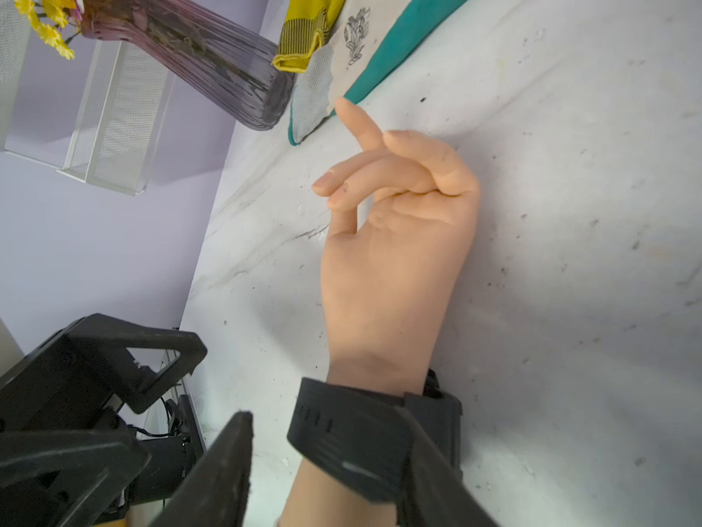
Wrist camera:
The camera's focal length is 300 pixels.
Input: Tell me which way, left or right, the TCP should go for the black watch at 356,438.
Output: Going by the photo, right.
